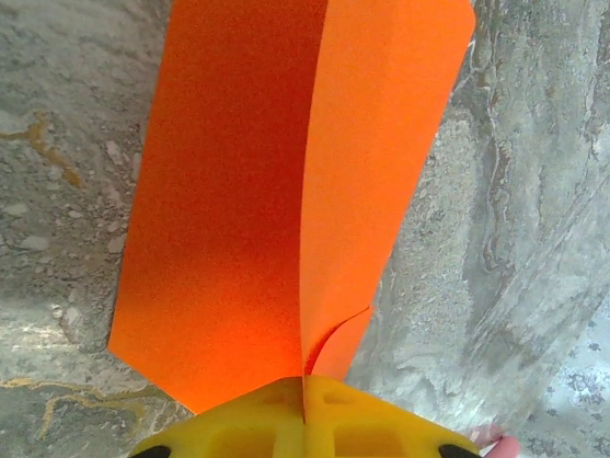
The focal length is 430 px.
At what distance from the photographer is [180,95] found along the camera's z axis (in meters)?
0.08

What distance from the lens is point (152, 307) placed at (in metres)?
0.10

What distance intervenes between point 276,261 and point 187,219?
0.03 m

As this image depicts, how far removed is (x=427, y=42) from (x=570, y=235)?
0.26 m

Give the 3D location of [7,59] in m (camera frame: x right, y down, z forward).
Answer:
(-0.046, -0.026, 0.066)

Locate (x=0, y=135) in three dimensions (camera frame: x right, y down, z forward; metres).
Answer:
(-0.050, -0.015, 0.069)

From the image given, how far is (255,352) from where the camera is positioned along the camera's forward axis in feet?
0.38

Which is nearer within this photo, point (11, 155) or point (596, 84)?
point (11, 155)

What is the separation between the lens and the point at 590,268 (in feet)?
1.39

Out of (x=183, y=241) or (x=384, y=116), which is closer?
(x=183, y=241)

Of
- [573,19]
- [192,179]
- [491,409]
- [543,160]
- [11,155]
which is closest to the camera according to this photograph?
[11,155]

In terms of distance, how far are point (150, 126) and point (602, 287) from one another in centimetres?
57.9

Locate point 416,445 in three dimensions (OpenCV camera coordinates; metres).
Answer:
(0.016, 0.032, 0.062)

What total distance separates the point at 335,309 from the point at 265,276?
37 mm

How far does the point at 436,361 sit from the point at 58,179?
0.741 feet

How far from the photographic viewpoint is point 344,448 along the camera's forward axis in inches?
2.77

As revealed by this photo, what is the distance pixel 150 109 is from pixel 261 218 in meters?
0.03

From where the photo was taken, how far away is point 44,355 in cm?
9.0

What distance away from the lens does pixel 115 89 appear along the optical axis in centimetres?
7.8

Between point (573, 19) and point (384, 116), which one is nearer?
point (384, 116)

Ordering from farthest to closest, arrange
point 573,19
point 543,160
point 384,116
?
point 543,160, point 573,19, point 384,116

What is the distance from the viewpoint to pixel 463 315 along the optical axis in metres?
0.24

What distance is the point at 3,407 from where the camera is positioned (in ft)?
0.29
